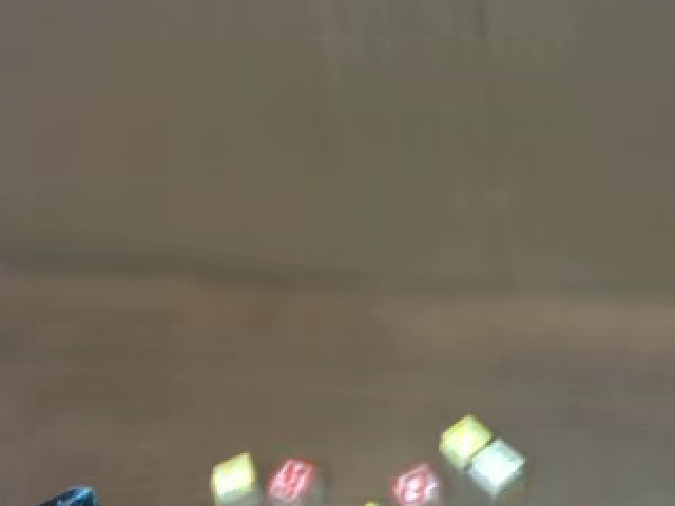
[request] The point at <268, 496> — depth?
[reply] ~54.0 cm
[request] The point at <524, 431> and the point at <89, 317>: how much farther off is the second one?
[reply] ~30.1 cm
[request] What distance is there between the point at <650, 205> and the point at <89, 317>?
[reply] ~64.0 cm
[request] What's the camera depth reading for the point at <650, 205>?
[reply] ~58.0 cm
